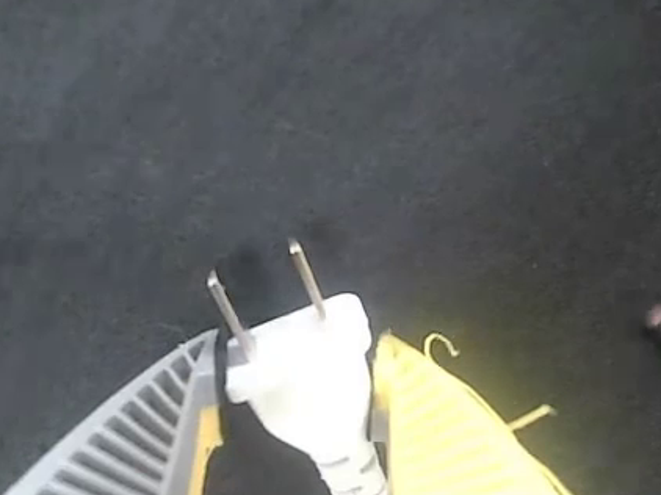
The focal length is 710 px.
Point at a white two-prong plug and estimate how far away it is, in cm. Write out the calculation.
Position in the image: (298, 367)
Opposite edges: (228, 394), (369, 371)
Apparent span = √((369 - 228)² + (394 - 371)²) = 143 px
True span ≈ 2.4 cm
Depth = focal length · true span / apparent span = 710 · 2.4 / 143 = 11.9 cm
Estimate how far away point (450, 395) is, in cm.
11.1
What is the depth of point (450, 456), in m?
0.10
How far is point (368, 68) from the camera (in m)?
0.11
